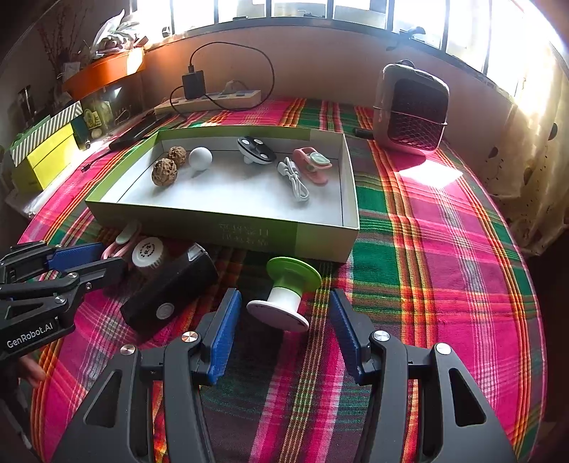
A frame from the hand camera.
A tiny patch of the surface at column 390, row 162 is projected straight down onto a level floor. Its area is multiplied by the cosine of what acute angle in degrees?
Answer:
roughly 0°
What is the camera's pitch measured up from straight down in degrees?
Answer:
roughly 42°
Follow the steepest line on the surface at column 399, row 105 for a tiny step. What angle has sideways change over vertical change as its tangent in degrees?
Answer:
roughly 8°
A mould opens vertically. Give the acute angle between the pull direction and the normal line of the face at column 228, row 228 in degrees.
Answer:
roughly 89°
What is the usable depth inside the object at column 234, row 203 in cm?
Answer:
roughly 3 centimetres
